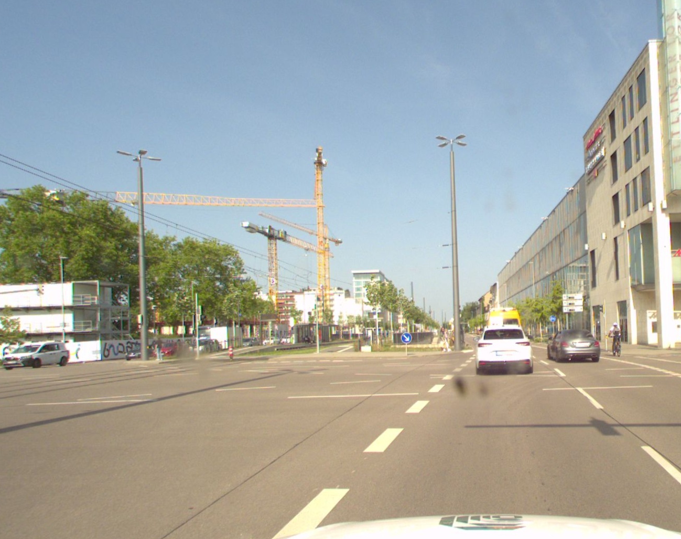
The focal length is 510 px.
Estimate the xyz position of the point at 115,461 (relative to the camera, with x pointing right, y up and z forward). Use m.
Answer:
(-2.51, -2.25, 6.66)

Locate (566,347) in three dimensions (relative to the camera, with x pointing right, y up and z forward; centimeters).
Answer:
(899, -302, 1864)

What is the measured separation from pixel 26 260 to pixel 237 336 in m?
38.2

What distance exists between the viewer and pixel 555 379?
12750mm

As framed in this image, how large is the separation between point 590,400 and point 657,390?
216 centimetres

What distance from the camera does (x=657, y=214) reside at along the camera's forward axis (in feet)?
102

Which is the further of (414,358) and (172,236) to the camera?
(172,236)

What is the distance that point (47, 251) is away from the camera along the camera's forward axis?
74.6 metres

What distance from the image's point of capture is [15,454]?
7406mm

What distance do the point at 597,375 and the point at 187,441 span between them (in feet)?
35.5

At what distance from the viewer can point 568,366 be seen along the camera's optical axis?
668 inches

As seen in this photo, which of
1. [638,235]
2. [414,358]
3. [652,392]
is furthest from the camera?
[638,235]

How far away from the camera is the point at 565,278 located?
193 feet

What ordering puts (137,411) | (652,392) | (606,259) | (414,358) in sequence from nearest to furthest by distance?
(652,392) → (137,411) → (414,358) → (606,259)

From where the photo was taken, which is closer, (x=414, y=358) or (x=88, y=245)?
(x=414, y=358)

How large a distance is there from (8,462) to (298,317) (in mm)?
67137

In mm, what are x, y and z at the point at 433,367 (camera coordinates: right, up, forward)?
(3724, -3793, 19610)

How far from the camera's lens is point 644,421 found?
22.1 feet

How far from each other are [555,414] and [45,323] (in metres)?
67.3

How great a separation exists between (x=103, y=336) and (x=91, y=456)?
209 feet

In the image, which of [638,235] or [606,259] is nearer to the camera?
[638,235]

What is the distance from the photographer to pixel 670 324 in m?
29.8

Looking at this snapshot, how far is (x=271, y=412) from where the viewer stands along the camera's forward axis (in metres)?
9.87
